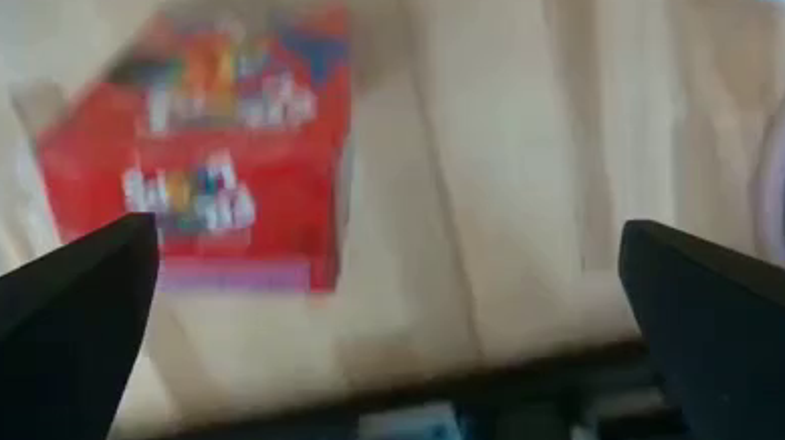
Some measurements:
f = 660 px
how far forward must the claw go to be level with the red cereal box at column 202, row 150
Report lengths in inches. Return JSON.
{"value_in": 1.6}

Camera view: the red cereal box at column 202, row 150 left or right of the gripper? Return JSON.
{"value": "left"}

